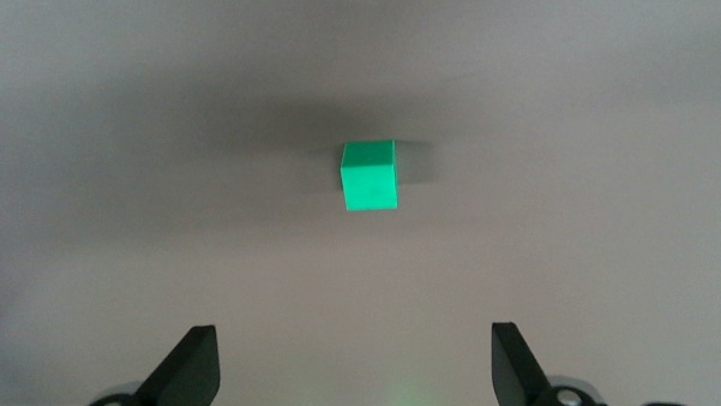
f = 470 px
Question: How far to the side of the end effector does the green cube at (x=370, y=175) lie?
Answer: Right by 0.1cm.

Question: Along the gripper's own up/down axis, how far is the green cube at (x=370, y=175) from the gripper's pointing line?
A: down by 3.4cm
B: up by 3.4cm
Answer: B: up by 3.4cm

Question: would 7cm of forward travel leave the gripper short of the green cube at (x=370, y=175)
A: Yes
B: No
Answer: A: Yes

